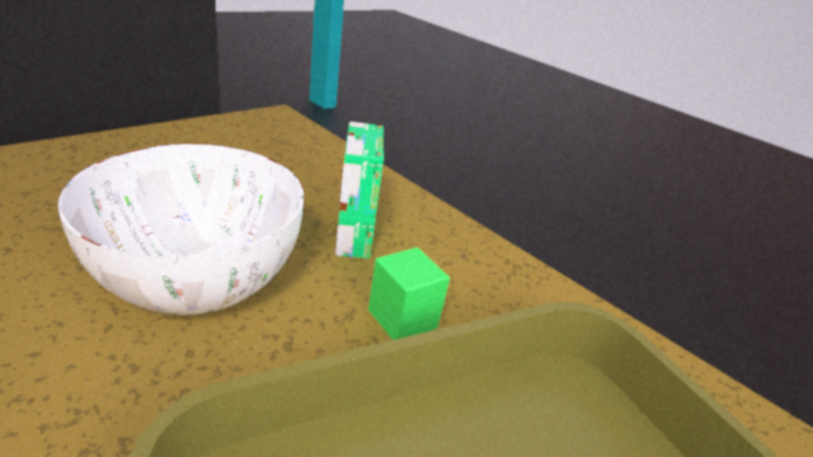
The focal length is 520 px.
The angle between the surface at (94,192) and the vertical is 7 deg.
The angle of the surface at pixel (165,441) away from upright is 1 deg.
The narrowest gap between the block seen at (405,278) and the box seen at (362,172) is 5.6 cm.
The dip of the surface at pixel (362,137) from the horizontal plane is 0 deg.
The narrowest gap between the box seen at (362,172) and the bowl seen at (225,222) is 3.5 cm.
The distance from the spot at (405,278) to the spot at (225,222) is 17.7 cm.
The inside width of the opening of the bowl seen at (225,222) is 14.9 cm.
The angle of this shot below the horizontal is 32 deg.
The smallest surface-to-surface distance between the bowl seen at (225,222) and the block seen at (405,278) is 5.8 cm.
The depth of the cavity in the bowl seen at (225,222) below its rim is 7.2 cm.
